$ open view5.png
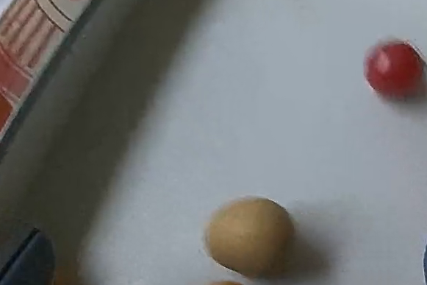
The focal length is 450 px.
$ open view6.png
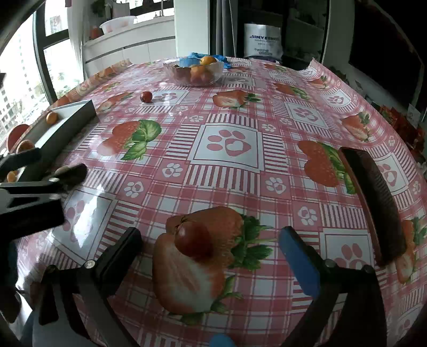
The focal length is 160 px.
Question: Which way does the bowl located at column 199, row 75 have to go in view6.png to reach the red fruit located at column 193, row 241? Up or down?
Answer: down

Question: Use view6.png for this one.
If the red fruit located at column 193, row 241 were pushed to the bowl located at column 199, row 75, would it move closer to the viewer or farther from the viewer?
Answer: farther

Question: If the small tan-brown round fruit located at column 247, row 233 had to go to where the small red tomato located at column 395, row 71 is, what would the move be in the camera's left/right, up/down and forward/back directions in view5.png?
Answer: 0.06 meters right, 0.05 meters up and 0.05 meters forward

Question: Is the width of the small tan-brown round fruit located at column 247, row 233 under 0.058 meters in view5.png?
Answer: yes

